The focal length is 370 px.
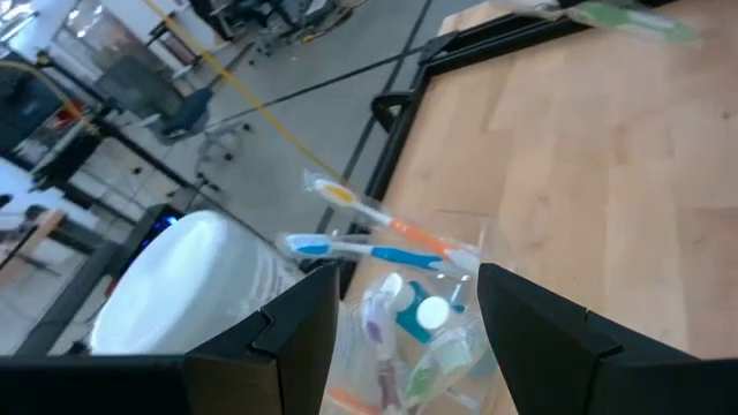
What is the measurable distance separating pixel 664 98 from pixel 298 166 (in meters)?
2.344

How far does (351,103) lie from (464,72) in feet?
7.214

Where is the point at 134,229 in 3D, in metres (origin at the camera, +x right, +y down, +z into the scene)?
(-1.389, 0.110, 2.167)

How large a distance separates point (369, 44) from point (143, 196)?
2.187 m

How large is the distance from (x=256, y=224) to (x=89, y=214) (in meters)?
1.375

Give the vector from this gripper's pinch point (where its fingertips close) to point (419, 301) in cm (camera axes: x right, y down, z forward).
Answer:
(2.4, 4.6, 16.1)

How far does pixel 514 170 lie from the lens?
1.301 ft

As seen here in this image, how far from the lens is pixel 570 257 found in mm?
309

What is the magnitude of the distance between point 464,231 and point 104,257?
7.659ft

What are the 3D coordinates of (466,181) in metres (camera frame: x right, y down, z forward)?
(0.108, -0.034, 0.426)

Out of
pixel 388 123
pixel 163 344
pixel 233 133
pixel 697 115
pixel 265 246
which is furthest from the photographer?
pixel 233 133

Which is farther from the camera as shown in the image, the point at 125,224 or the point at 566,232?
the point at 125,224

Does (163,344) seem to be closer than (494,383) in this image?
Yes

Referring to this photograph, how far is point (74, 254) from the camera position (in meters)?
2.254

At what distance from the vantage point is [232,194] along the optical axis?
9.395ft

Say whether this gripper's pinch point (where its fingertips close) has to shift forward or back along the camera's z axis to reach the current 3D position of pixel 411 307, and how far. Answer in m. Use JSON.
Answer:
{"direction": "forward", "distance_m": 0.158}

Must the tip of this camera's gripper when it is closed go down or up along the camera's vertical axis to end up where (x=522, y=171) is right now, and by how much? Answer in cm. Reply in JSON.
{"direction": "up", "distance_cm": 6.1}

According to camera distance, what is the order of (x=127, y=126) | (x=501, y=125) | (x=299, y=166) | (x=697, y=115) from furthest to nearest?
(x=127, y=126)
(x=299, y=166)
(x=501, y=125)
(x=697, y=115)

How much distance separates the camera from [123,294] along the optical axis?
9.06 inches

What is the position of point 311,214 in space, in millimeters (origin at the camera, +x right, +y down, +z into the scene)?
(-338, 21, 2110)

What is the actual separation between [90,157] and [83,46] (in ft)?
7.650

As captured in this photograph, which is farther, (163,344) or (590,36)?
(590,36)

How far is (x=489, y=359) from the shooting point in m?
0.297

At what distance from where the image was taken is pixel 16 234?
79.05 inches

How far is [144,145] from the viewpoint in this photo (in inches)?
123.81

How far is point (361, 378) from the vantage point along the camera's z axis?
0.275m

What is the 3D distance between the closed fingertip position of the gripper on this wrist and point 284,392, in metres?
0.054
